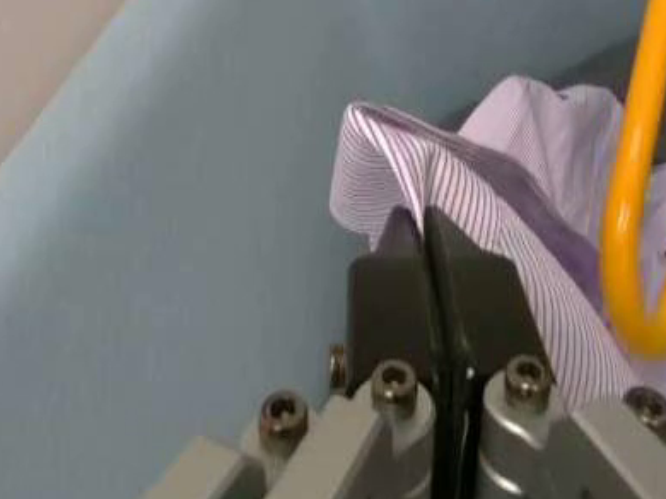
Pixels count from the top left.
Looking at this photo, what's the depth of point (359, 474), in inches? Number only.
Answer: 2.9
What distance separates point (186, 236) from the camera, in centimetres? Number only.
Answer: 55.3
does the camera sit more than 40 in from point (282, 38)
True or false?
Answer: false
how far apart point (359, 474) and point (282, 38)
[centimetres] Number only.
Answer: 62.1
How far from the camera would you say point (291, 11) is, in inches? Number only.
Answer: 26.3
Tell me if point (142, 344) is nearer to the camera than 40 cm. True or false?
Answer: false
